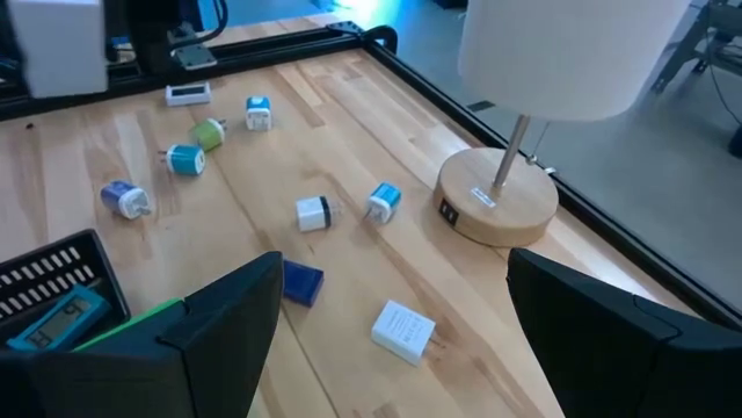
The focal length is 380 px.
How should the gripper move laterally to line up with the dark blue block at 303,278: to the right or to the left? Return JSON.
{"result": "left"}
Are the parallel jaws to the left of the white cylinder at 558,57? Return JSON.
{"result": true}
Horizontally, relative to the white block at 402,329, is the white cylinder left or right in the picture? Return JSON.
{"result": "right"}
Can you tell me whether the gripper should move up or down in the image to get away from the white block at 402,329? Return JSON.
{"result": "up"}
